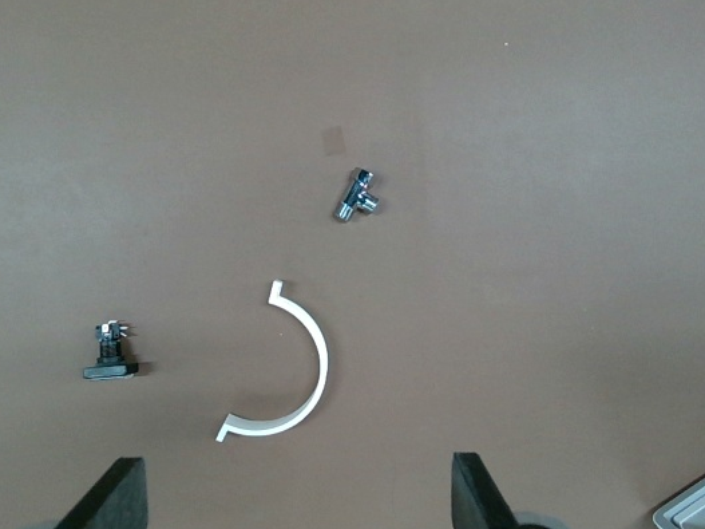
### Find the depth of pixel x=559, y=366.
I'd say 59.2 centimetres.

### Guess how far pixel x=661, y=190 is from the lens.
58.1 centimetres, roughly.

### Depth reading at pixel x=113, y=209?
Depth: 57.3 centimetres.

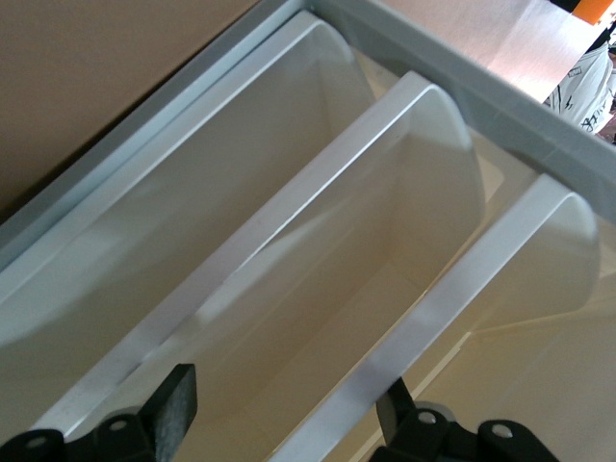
### Find the depth of pixel x=500, y=23.
I'd say 39.8 centimetres.

### Guess how far pixel x=575, y=184 is from the lens.
14.8 centimetres, roughly.

### Depth reading at pixel x=600, y=317?
Depth: 20.2 centimetres.

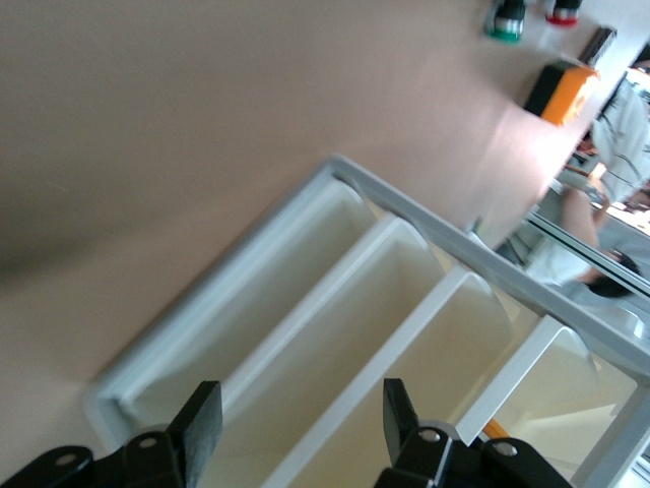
### Find the depth of pixel x=410, y=123.
I'd say 41.9 centimetres.

### Guess how far pixel x=167, y=470 is from the lens.
9.4 centimetres, roughly.

### Depth reading at pixel x=266, y=188?
Depth: 31.9 centimetres.

